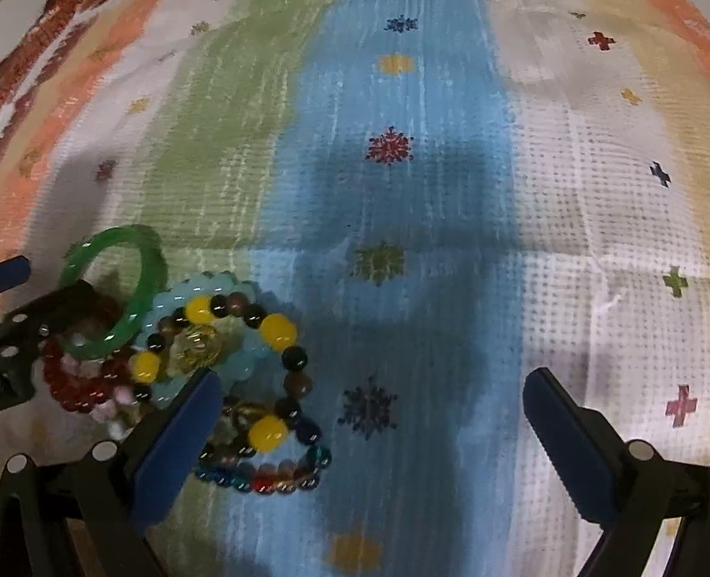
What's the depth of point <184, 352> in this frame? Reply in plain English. Looks like 153 mm.
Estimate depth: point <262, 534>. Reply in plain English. About 124 mm.
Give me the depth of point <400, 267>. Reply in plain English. About 149 mm from the camera.
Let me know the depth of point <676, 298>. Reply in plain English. Roughly 123 mm.
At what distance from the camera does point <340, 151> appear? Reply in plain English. Around 172 mm.
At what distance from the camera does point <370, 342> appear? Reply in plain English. I'd say 142 mm.
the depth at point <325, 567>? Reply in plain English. Its depth is about 115 mm.
